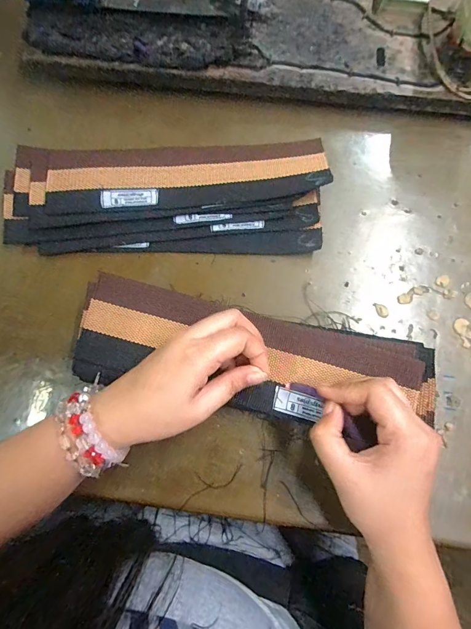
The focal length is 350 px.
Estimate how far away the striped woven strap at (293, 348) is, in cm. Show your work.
Opposite edges: (78, 330), (434, 411)
True size ~ 31.1 cm
Size in the image = sqrt((434 - 78)**2 + (411 - 330)**2) = 365 px
Depth = focal length * true size / size in the image = 350 * 31.1 / 365 = 29.8 cm
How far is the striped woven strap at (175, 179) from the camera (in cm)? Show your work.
Opposite edges: (46, 185), (332, 175)
True size ~ 28.7 cm
Size in the image = sqrt((332 - 46)**2 + (185 - 175)**2) = 286 px
Depth = focal length * true size / size in the image = 350 * 28.7 / 286 = 35.1 cm
